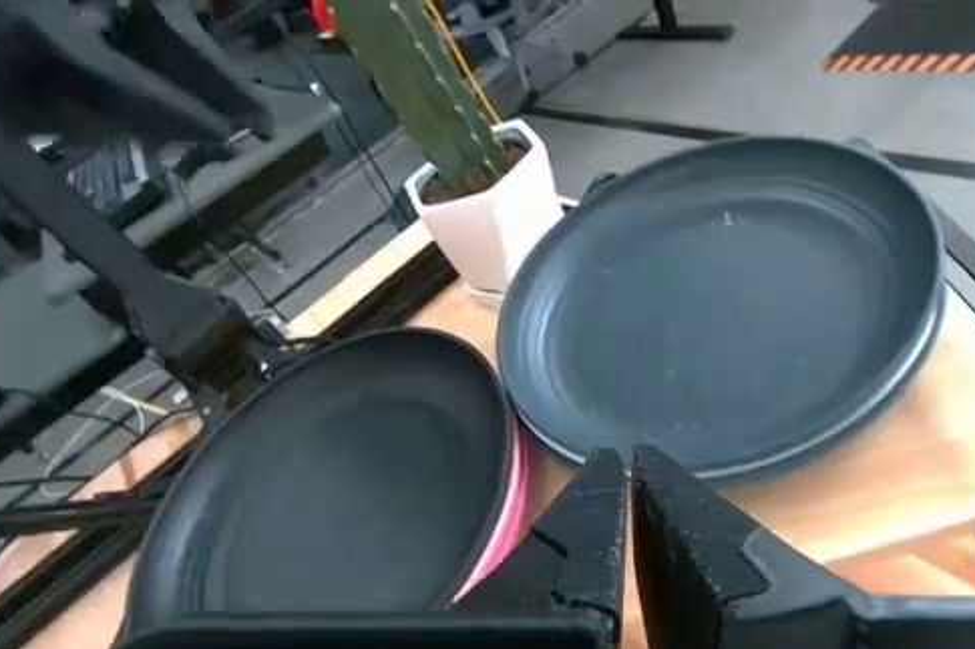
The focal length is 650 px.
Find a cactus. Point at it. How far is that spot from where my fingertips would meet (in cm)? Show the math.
Where the fingertips would meet: pixel (628, 475), depth ≈ 10.9 cm
Cactus: pixel (386, 31), depth ≈ 50.4 cm
Ahead = object depth - fingertip depth = 50.4 - 10.9 = 39.5 cm
Right of the fingertips ≈ -14.9 cm
Down from the fingertips ≈ -27.8 cm
Total distance = √(ahead² + right² + down²) = √(39.5² + (-14.9)² + (-27.8)²) = 50.5 cm
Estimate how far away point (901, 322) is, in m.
0.247
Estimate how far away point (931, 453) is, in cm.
24.5
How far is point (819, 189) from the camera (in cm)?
31.3
